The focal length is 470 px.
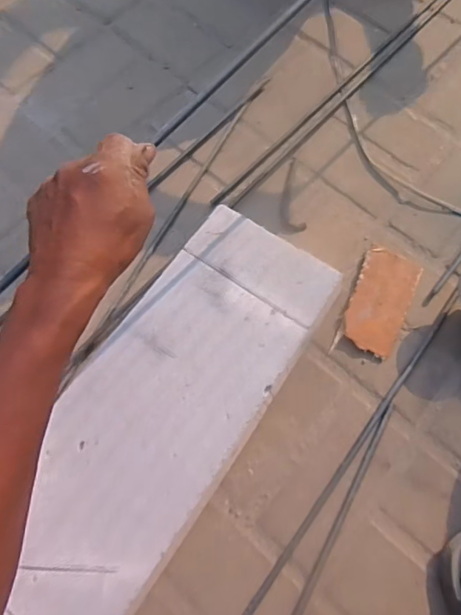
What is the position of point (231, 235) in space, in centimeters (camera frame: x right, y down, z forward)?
(0.8, -10.1, 64.0)

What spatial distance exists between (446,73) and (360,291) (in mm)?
430

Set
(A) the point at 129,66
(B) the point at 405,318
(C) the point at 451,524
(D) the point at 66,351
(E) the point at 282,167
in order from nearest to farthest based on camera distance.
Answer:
(D) the point at 66,351
(C) the point at 451,524
(B) the point at 405,318
(E) the point at 282,167
(A) the point at 129,66

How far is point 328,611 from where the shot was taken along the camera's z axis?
1.816 ft

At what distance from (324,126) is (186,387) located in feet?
1.498

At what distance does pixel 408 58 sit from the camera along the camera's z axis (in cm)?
74.2

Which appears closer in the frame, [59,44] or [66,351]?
[66,351]

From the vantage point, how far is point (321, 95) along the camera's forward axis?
2.460 feet

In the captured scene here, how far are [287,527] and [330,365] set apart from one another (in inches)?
7.82

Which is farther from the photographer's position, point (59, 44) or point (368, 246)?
point (59, 44)

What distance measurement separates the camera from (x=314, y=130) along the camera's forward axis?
0.731 metres

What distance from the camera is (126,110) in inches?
31.34

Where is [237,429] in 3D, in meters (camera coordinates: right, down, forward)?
(0.017, 0.135, 0.572)

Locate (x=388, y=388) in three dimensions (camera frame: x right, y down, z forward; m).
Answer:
(0.216, 0.106, 0.621)

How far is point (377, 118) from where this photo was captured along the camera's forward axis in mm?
726

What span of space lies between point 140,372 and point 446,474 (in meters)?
0.394

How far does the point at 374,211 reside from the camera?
690mm

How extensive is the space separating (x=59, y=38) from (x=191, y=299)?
594mm

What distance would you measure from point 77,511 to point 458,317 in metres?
0.510

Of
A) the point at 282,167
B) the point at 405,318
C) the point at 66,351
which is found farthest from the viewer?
the point at 282,167

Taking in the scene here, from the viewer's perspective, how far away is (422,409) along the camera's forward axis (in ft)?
1.960

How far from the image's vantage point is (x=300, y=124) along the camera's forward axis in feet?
2.410

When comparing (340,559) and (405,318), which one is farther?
(405,318)
